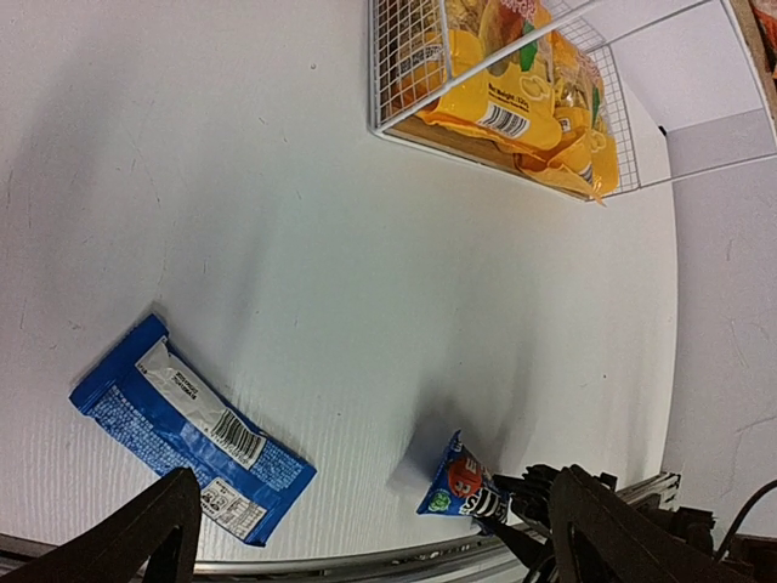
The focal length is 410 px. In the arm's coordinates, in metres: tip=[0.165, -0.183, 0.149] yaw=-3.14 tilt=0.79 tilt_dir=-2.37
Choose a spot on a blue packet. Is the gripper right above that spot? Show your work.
Blue packet: pixel (143, 395)
Where the gripper would land: (222, 399)
Offset right in the image ≈ -0.043 m
Offset up in the image ≈ 0.004 m
Image right, in the arm's axes = (cos(yaw), sin(yaw)) = (cos(-3.14), sin(-3.14)) = (-1.000, -0.002)
Image up, in the arm's axes = (-sin(yaw), cos(yaw)) = (0.002, -1.000)
Move = offset right × image right + offset up × image up = -0.043 × (-1.000, -0.002) + 0.004 × (0.002, -1.000) = (0.043, -0.004) m
Goal = tip + move = (0.165, -0.183) + (0.043, -0.004) = (0.208, -0.187) m
Distance to move = √(0.043² + (-0.004)²) = 0.043 m
Lined up (within 0.02 m)? 0.043 ≥ 0.02, so no
